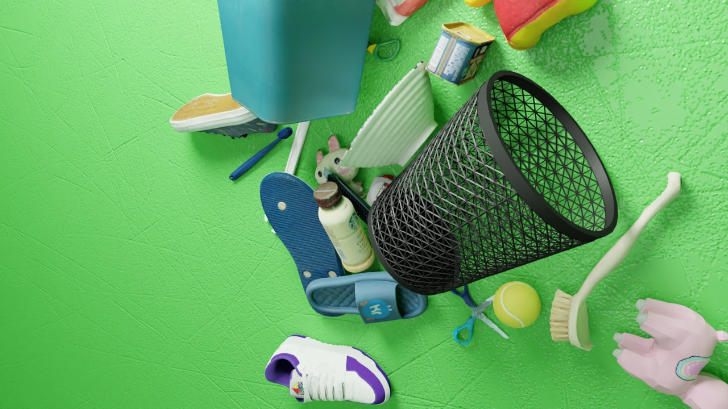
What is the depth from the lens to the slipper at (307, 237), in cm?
90.6
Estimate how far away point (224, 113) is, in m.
0.885
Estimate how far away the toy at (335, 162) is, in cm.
84.4
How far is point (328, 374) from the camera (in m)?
0.903
